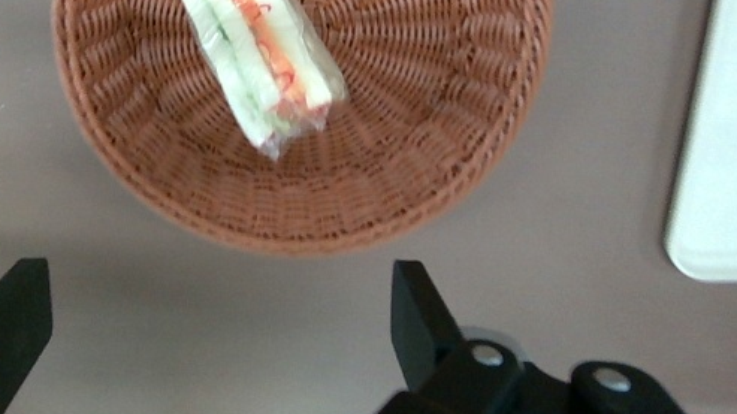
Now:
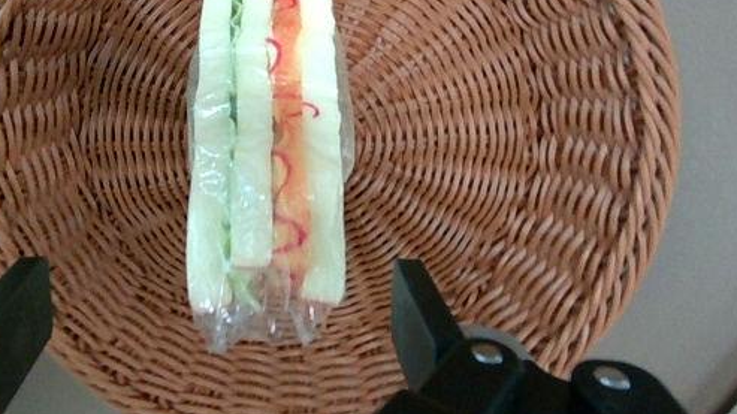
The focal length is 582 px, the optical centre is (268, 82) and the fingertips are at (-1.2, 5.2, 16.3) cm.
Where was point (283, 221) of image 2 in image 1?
[278, 75]
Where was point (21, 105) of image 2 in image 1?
[115, 109]
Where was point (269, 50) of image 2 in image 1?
out of view
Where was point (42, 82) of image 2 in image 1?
[119, 90]
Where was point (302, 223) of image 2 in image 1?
[288, 69]
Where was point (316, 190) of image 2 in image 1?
[286, 48]
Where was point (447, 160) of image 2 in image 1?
[402, 20]
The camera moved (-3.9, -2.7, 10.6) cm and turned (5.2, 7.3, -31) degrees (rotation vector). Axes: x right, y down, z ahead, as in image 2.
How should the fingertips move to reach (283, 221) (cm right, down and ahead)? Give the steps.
Match in image 1: (278, 75)
Lens distortion: small
With the camera's turn undone = (278, 75) rotated by (-5.2, -7.3, 31) degrees = (195, 112)
Parallax in y = 112 - 221 = -109 px
Pixels from centre = 112 - 82 = 30 px
Depth = (focal length × move down - pixels from centre × move ahead) / parallax = (582 × (-2.7) - 30 × 10.6) / (-109) = (-1571.4 - 318) / (-109) = -1889.4 / (-109) = 17.3 cm
Right of the camera = (x - centre x) × depth / focal length = (283 - 268) × 17.3 / 582 = 0.4 cm
Down from the camera = (y - centre y) × depth / focal length = (221 - 82) × 17.3 / 582 = 4.1 cm
From the fingertips = (right, down, depth) - fingertips = (0.4, 4.1, 17.3) - (-1.2, 5.2, 16.3) = (1.6, -1.1, 1.0) cm
Between the fingers? maybe
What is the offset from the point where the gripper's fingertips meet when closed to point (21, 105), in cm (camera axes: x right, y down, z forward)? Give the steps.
Match in image 1: (115, 109)
Lens distortion: small
With the camera's turn undone = (115, 109) rotated by (-5.2, -7.3, 31) degrees = (30, 55)
Parallax in y = 55 - 105 = -50 px
Pixels from centre = 55 - 82 = -27 px
Depth = (focal length × move down - pixels from centre × move ahead) / parallax = (582 × (-2.7) - (-27) × 10.6) / (-50) = (-1571.4 - (-286.2)) / (-50) = -1285.2 / (-50) = 25.7 cm
Right of the camera = (x - centre x) × depth / focal length = (21 - 268) × 25.7 / 582 = -10.9 cm
Down from the camera = (y - centre y) × depth / focal length = (105 - 82) × 25.7 / 582 = 1.0 cm
From the fingertips = (right, down, depth) - fingertips = (-10.9, 1.0, 25.7) - (-1.2, 5.2, 16.3) = (-9.7, -4.2, 9.4) cm
Between the fingers? no
